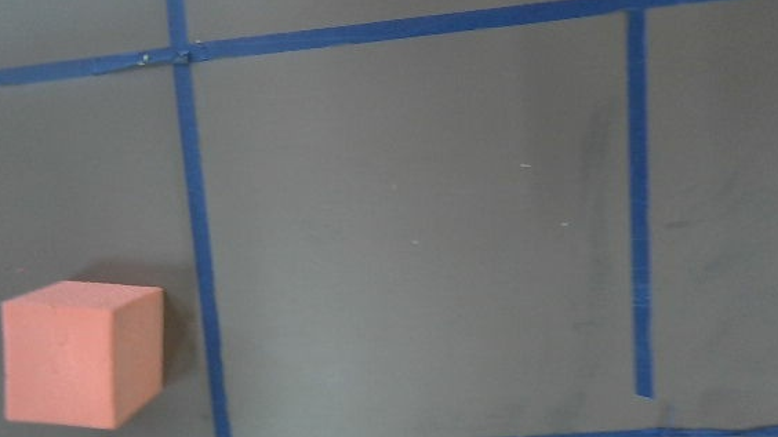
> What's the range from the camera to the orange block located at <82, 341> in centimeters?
About 31.0cm
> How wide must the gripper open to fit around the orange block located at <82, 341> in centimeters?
About 8.1cm
